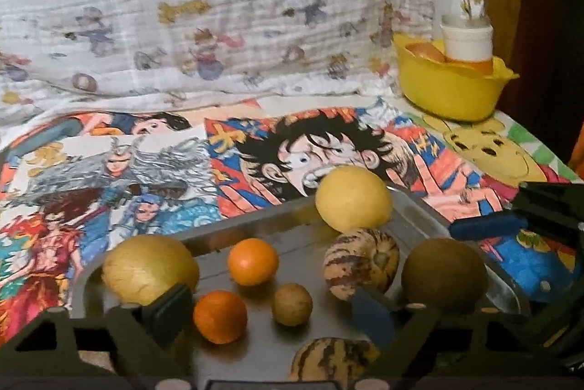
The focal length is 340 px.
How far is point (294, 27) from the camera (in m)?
0.45
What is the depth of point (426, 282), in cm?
19.5
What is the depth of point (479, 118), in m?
0.46
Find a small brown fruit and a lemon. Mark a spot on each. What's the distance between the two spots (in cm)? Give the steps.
Small brown fruit: at (292, 305), depth ≈ 20.5 cm
Lemon: at (353, 199), depth ≈ 25.5 cm
Difference across the image ≈ 8.3 cm
Depth difference = 25.5 - 20.5 = 5.0 cm
Straight-line distance = √(difference across the image² + depth difference²) = √(8.3² + 5.0²) = 9.7 cm
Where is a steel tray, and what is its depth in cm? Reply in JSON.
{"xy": [416, 205], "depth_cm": 29.5}
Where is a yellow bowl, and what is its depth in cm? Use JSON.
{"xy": [450, 86], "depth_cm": 41.8}
